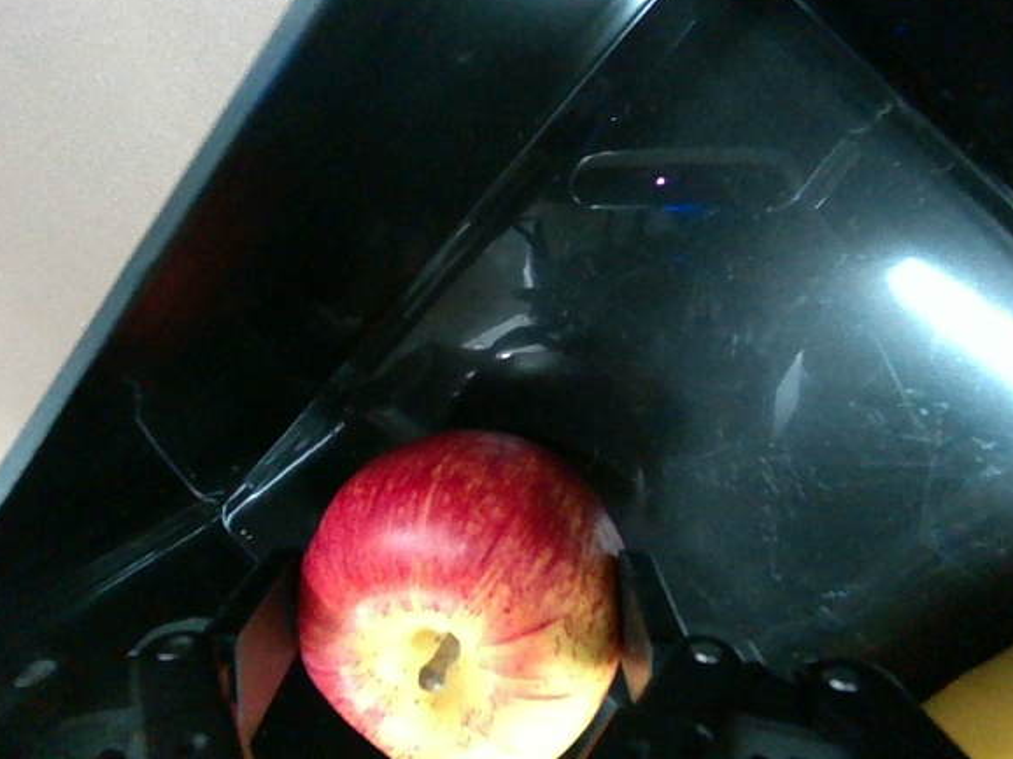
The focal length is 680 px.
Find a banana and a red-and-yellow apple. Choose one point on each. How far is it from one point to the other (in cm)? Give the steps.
Banana: at (1008, 712), depth ≈ 14.9 cm
Red-and-yellow apple: at (463, 558), depth ≈ 12.5 cm
Offset in the image plane ≈ 12.6 cm
Depth offset = 14.9 − 12.5 = 2.4 cm
Distance = √(offset in the image plane² + depth offset²) = √(12.6² + 2.4²) = 12.8 cm
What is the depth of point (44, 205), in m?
0.22
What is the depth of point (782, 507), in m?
0.17
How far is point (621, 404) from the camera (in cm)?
17.8
